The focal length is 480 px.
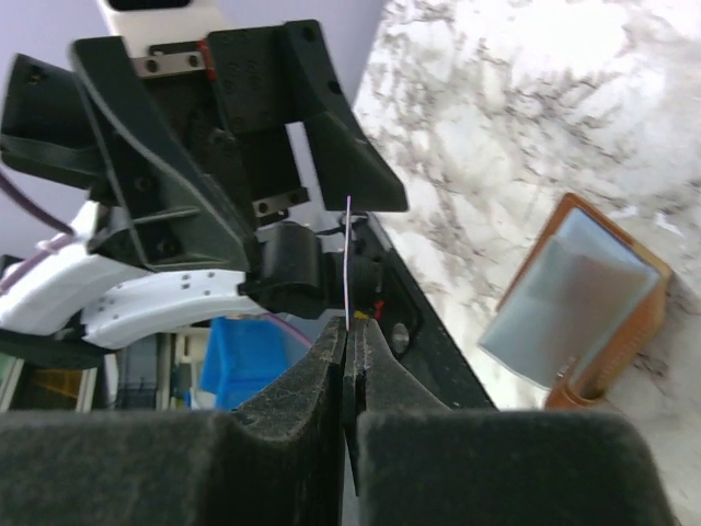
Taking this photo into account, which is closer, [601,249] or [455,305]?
[601,249]

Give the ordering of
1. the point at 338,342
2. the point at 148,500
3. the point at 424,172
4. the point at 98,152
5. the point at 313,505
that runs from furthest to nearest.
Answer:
the point at 424,172
the point at 98,152
the point at 338,342
the point at 313,505
the point at 148,500

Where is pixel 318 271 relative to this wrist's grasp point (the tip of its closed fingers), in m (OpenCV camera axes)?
(-0.032, -0.011, 0.321)

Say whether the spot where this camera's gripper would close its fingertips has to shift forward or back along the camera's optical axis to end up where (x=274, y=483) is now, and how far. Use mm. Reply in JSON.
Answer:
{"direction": "back", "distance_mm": 98}

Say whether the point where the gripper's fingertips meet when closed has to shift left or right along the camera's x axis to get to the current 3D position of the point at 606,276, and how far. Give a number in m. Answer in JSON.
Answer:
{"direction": "right", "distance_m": 0.147}

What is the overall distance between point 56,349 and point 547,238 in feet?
1.566

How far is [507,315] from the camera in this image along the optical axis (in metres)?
0.323

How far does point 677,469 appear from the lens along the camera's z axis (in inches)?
8.85

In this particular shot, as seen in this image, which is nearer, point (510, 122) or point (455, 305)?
point (510, 122)

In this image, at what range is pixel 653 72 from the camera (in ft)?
0.839

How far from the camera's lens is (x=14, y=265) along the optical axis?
1.539 feet

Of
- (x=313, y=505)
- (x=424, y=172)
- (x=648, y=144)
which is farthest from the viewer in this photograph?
(x=424, y=172)

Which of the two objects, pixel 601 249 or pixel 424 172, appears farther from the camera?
pixel 424 172

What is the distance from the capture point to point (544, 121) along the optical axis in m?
0.328

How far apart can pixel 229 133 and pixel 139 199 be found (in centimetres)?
5.7

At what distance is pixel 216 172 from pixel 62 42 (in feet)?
1.564

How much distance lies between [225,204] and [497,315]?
22.4 centimetres

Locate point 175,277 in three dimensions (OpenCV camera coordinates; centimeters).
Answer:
(-17.7, 1.5, 49.3)

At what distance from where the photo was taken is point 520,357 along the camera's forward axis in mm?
309

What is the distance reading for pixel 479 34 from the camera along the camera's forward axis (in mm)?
409

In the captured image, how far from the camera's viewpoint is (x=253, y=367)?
2.641 ft

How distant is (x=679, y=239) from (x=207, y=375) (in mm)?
817

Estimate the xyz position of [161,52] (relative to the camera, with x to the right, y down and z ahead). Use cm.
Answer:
(-9.0, -10.1, 23.2)

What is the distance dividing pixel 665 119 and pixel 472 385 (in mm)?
231

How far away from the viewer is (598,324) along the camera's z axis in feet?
0.871

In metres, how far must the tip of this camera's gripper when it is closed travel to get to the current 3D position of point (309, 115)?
0.138

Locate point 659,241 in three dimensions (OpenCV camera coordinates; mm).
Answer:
(166, -11, 245)
